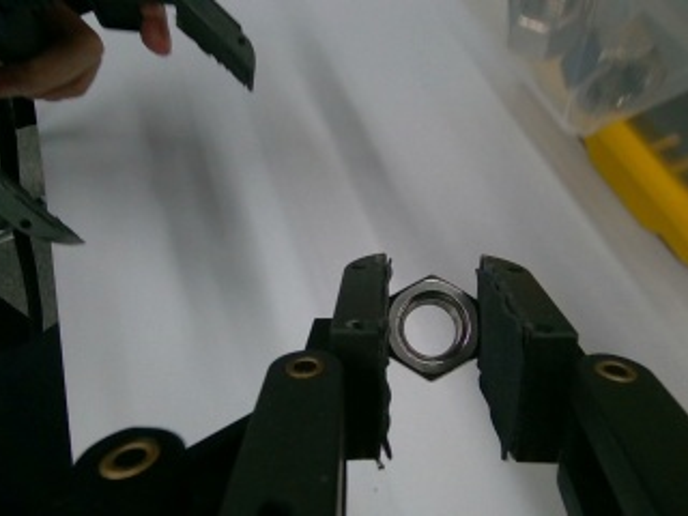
[request] Is the surface at (226, 185) less than 0.63 meters away from where the picture was taken?
[reply] yes
[request] Measure the straight-line distance from the surface at (130, 138) to the surface at (686, 340). Roughly is fine.
[reply] ~0.35 meters
[request] How far from the camera would you say the surface at (366, 41) is? Roughly is fine.
[reply] ~0.33 meters
[request] Find the depth of the surface at (72, 416). Roughly is fine.
[reply] ~0.25 meters
[request] Say the depth of the surface at (130, 138). Roughly is fine.
[reply] ~0.33 meters
[request] Give me the depth of the surface at (538, 409). Roughly is fine.
[reply] ~0.07 meters
